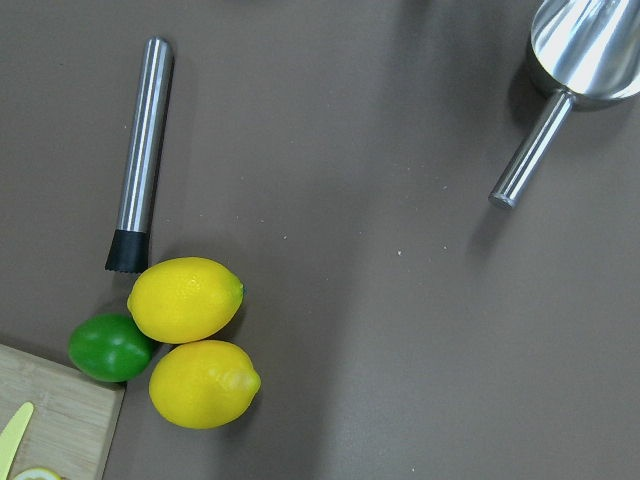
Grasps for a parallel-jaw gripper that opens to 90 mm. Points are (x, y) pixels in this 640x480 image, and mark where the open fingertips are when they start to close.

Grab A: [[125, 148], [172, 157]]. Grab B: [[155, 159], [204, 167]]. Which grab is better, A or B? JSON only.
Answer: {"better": "A", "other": "finger_hits_object"}

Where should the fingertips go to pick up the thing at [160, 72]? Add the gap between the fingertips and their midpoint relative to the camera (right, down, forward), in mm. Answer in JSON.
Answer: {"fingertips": [[123, 155], [172, 159]], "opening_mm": 46, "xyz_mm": [-153, -72, 409]}

